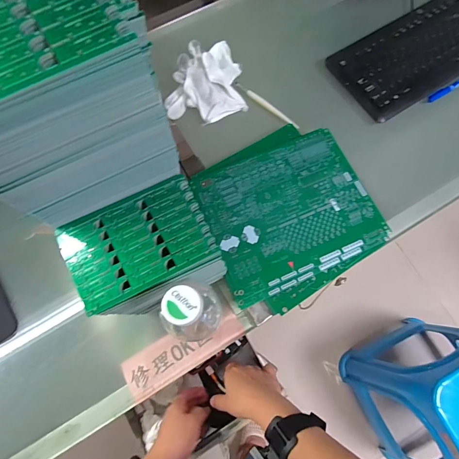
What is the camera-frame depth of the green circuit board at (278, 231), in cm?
50.0
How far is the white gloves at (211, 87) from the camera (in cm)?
57.3
